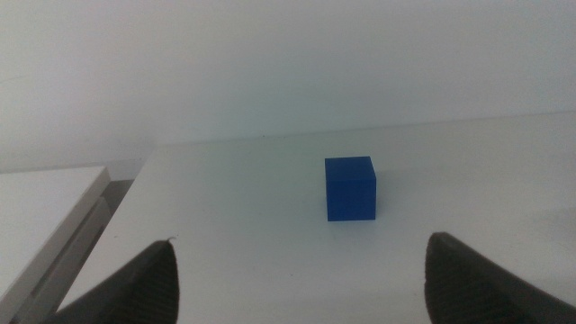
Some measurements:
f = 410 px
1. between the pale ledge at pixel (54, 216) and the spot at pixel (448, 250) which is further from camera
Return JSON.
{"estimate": "pale ledge at pixel (54, 216)"}
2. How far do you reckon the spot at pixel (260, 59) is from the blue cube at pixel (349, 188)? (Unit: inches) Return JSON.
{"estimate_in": 10.6}
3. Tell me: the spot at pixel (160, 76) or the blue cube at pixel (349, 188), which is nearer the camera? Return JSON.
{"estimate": "blue cube at pixel (349, 188)"}
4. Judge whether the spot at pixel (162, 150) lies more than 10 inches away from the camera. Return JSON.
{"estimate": true}
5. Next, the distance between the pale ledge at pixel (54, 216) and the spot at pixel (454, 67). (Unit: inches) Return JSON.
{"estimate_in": 22.4}
